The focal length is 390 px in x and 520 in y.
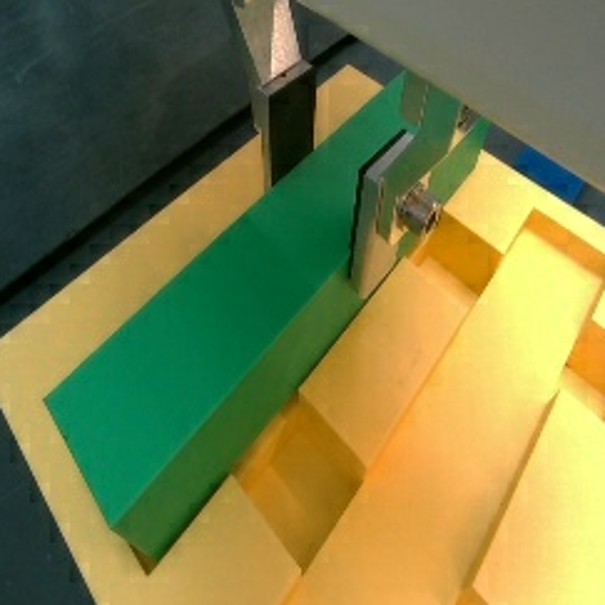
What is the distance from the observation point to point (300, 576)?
118 millimetres

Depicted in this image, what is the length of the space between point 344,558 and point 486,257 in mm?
123

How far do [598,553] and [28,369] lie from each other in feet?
0.667

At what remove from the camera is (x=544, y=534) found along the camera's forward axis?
0.404 feet

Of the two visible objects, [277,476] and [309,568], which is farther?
[277,476]

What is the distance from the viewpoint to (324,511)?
0.149m

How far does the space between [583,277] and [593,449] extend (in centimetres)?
7.5

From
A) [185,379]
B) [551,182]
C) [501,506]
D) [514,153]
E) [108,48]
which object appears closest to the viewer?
[185,379]

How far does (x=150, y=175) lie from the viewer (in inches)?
10.72

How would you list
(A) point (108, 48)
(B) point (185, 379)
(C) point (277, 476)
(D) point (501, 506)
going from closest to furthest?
(B) point (185, 379)
(D) point (501, 506)
(C) point (277, 476)
(A) point (108, 48)

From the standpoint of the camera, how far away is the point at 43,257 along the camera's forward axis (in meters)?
0.238

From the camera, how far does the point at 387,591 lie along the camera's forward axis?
0.124 metres

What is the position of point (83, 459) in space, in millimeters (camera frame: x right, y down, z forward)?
(-55, 30, 97)

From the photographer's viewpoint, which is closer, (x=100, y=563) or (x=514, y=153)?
(x=100, y=563)

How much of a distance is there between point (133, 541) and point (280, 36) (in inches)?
4.77

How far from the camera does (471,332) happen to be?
16.9cm

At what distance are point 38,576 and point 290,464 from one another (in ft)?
0.374

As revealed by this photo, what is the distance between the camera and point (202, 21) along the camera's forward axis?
0.287 m

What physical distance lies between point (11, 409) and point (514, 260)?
21.9cm

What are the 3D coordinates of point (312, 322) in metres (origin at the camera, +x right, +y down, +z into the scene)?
(0.003, 0.005, 0.133)

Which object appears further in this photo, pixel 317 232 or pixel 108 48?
pixel 108 48

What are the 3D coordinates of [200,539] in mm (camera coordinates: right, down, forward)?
(-32, 56, 121)

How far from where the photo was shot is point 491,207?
192 millimetres
